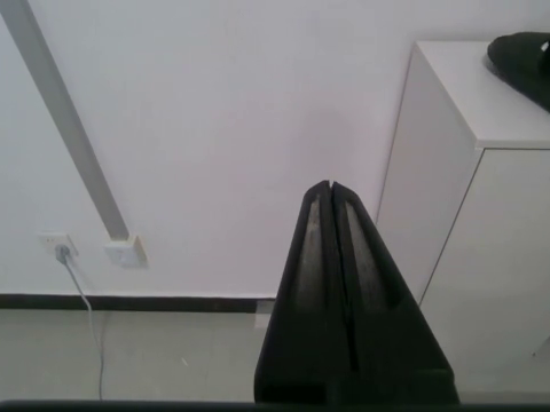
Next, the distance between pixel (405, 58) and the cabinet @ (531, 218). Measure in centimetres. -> around 29.9 cm
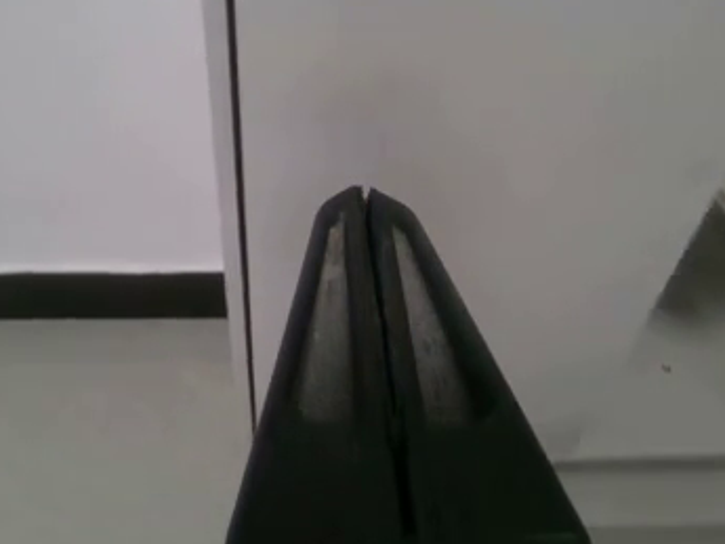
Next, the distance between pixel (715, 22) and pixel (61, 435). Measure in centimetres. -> around 63.3 cm
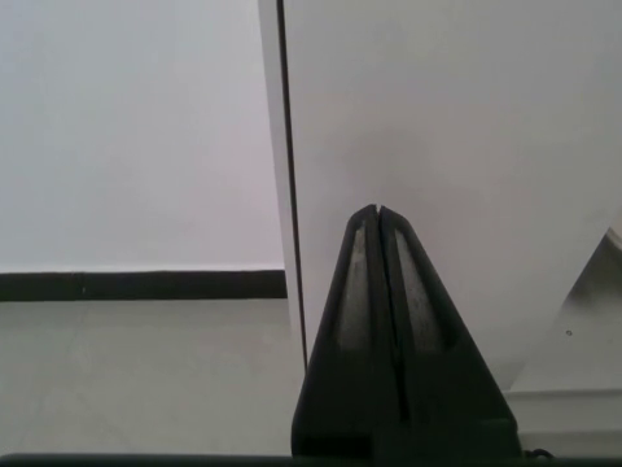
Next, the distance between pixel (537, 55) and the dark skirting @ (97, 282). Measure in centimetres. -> around 72.9 cm
